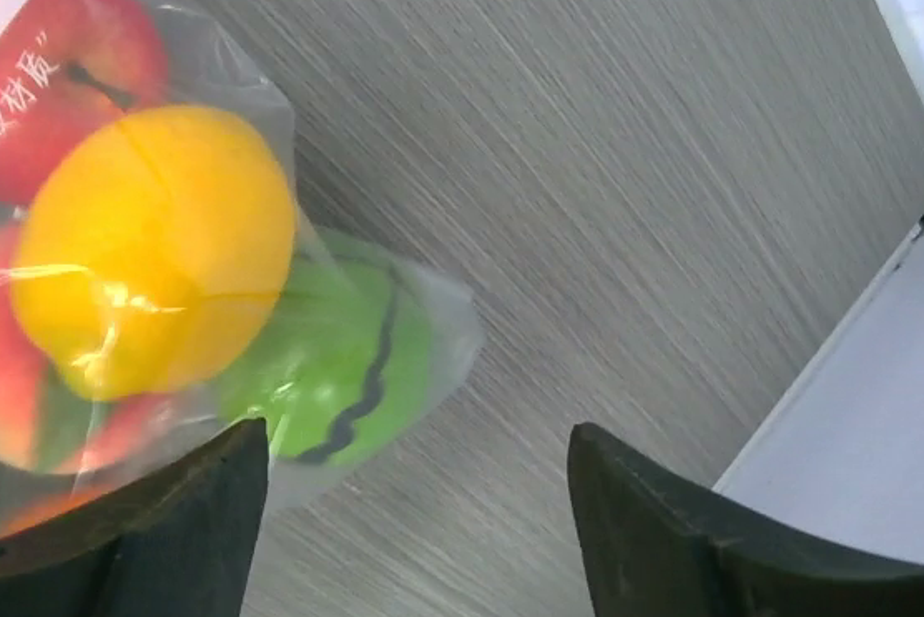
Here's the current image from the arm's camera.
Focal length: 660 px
Q1. If this photo were flipped vertically, which side would the bag at column 125, row 290 be on, right or left?
A1. left

Q2. The bag at column 125, row 290 sits toward which compass direction, west or east, if this photo was taken with the camera level and looking north?
A2. west

